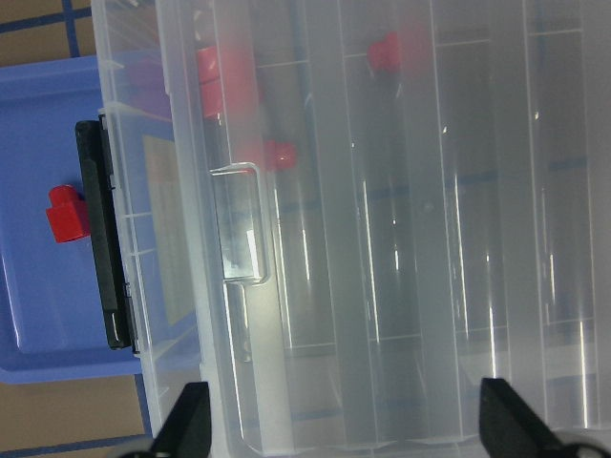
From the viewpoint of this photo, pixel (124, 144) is 308 mm away.
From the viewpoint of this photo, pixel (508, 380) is 274 mm away.
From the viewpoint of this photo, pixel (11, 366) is 479 mm away.
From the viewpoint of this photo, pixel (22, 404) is 505 mm away.
